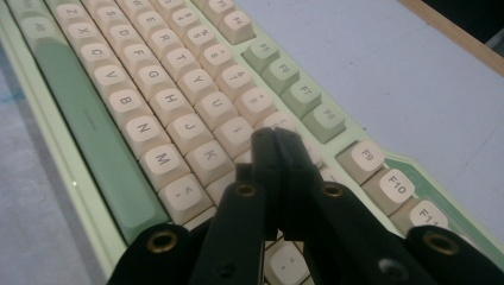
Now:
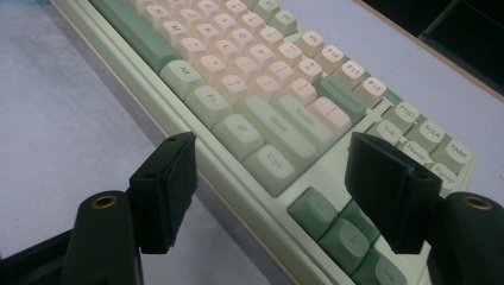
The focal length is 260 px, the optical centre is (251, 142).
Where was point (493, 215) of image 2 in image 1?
on the gripper
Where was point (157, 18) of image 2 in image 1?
[139, 144]
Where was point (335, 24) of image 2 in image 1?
[400, 69]
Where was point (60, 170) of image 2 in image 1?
out of view
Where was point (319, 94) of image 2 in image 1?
hidden
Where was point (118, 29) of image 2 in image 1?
[87, 161]
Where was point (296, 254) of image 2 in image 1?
out of view
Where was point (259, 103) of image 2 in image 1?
out of view
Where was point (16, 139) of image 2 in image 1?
out of view
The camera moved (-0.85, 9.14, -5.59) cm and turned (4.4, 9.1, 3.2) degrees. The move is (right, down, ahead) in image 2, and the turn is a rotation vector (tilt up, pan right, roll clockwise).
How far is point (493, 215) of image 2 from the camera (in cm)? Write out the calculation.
Match in image 1: it moves with the camera, so can't triangulate
Estimated depth: about 5.8 cm
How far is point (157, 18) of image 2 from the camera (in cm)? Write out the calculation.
Match in image 1: (139, 144)
Lens distortion: small
With the camera's turn undone = (139, 144) rotated by (-4.4, -9.1, -3.2) degrees = (86, 173)
Shift in y = 173 - 18 = 155 px
Pixels from centre = 173 - 142 = 31 px
Depth = (focal length * move down - pixels from centre * move ahead) / shift = (260 * 9.14 - 31 * (-5.59)) / 155 = (2376.4 - (-173.29)) / 155 = 2549.69 / 155 = 16.4 cm
